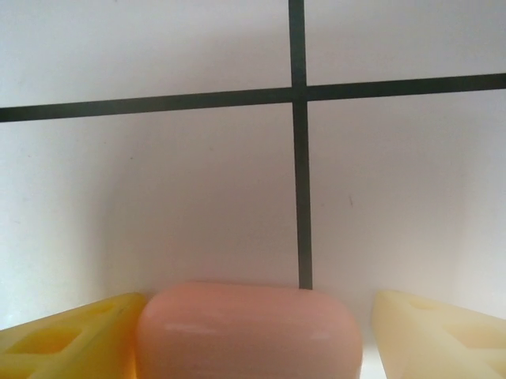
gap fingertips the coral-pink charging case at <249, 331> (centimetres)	1.7
